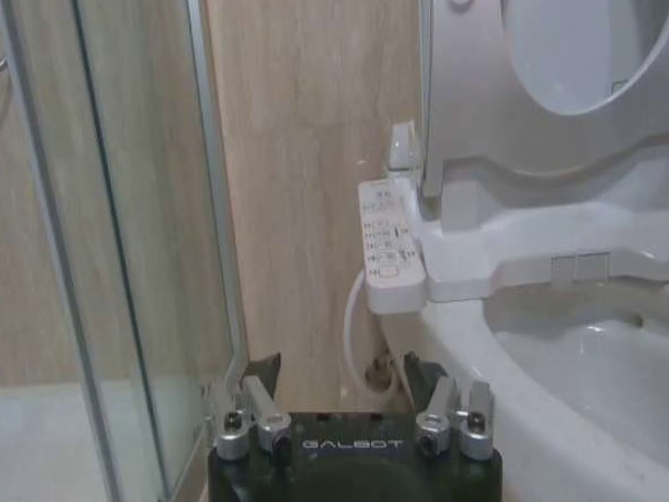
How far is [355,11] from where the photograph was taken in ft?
2.397

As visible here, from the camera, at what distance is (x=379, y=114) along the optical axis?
0.755 meters

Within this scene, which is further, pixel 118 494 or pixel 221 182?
pixel 221 182

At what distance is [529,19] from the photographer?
537 mm

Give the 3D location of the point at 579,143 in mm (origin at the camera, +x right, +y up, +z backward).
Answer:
(329, 108, -494)

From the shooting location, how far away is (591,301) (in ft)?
1.807

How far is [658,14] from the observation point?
1.671 feet

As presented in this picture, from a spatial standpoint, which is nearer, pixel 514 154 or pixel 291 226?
pixel 514 154

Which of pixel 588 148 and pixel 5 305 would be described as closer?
pixel 588 148

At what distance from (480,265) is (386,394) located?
440mm

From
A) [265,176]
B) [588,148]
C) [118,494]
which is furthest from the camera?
[265,176]

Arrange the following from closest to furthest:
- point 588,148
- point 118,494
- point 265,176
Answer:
point 118,494, point 588,148, point 265,176

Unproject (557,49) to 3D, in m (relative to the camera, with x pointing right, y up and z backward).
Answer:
(0.327, 0.222, -0.541)

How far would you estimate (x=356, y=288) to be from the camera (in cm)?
67.4

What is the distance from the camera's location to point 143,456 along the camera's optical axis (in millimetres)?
460

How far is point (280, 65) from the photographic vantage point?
75.5 centimetres

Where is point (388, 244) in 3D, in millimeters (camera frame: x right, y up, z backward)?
(65, 6, -459)

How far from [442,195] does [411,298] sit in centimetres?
19.1

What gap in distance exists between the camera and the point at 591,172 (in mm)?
527

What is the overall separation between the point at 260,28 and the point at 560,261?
63.2 cm

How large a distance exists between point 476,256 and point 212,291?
509mm

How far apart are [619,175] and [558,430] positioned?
0.354m

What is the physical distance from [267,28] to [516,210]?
54.2cm
